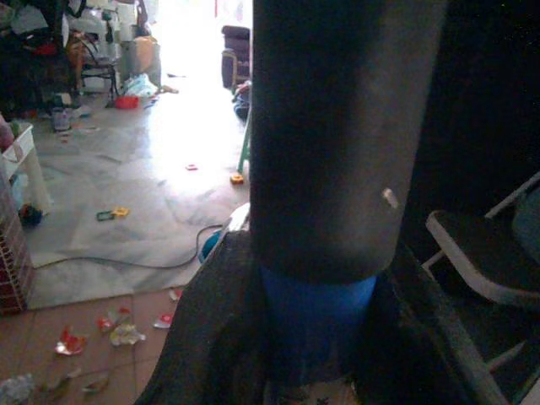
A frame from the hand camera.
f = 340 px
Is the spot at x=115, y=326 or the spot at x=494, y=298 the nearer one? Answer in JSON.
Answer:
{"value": "spot at x=494, y=298"}
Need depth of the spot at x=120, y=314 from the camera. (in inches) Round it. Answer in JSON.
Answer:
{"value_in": 43}
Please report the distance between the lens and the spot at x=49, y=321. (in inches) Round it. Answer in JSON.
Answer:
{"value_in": 41}
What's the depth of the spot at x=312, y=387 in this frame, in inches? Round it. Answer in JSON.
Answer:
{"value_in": 3}
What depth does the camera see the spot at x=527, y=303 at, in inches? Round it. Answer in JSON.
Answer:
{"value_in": 30}
